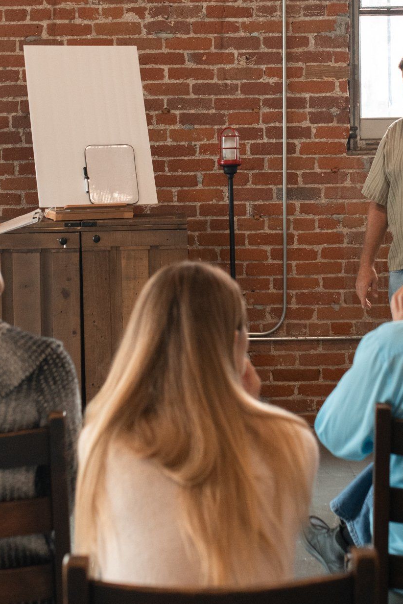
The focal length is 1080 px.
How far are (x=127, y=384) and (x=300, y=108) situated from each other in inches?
149

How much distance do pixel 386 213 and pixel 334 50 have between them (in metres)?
0.96

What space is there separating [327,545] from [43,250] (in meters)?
2.40

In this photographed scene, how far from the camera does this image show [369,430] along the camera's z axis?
2354 mm

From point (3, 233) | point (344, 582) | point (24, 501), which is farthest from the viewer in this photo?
point (3, 233)

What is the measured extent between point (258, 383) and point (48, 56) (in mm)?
3263

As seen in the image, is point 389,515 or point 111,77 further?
point 111,77

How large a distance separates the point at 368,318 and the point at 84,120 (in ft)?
5.54

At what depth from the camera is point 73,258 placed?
15.9 feet

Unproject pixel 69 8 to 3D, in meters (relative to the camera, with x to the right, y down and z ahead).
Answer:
(-0.64, -1.43, 5.16)

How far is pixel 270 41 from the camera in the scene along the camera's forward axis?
519 cm

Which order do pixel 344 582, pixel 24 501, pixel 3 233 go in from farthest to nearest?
pixel 3 233
pixel 24 501
pixel 344 582

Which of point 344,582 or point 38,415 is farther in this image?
point 38,415

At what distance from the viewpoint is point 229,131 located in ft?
16.9

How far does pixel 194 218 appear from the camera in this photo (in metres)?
5.32

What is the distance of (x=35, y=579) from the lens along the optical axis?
2.21 m

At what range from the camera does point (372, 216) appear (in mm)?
4741

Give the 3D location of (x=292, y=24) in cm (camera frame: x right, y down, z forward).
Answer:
(44, -135, 518)

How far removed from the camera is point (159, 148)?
5273 millimetres

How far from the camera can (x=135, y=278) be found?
4.88 m

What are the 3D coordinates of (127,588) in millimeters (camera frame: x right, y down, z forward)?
(-93, 355, 1407)

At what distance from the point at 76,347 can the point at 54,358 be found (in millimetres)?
2614
